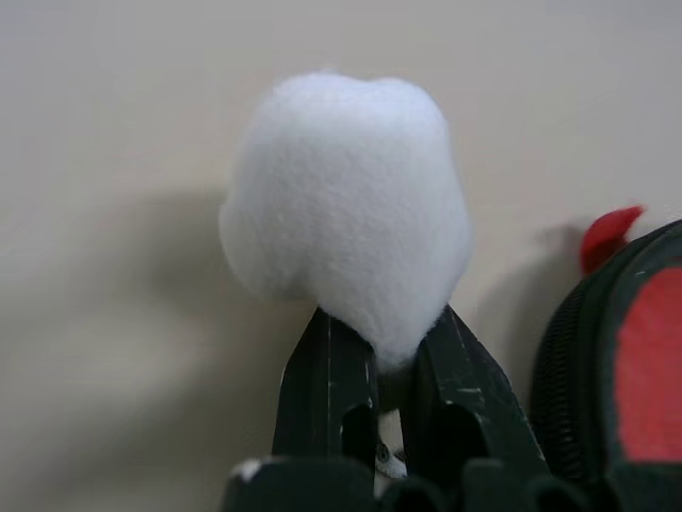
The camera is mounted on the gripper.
(1) Compute the depth of the white pompom at (347, 204) in camera coordinates.
Solution: ~6.4 centimeters
(2) What depth would a depth sensor at the camera report for point (406, 298)?
Solution: ~6.5 centimeters
(3) camera to point (433, 201) distance pls
Solution: ~6.7 centimeters
(4) What is the depth value of point (421, 362)?
Solution: ~6.6 centimeters
(5) What is the true 3D distance from the white pompom at (347, 204) to point (459, 225)?
Solution: ~2.1 centimeters
(6) Point (421, 362) to point (305, 136), how far?
Solution: ~4.0 centimeters
(7) what depth is point (459, 225) at
Solution: ~7.2 centimeters
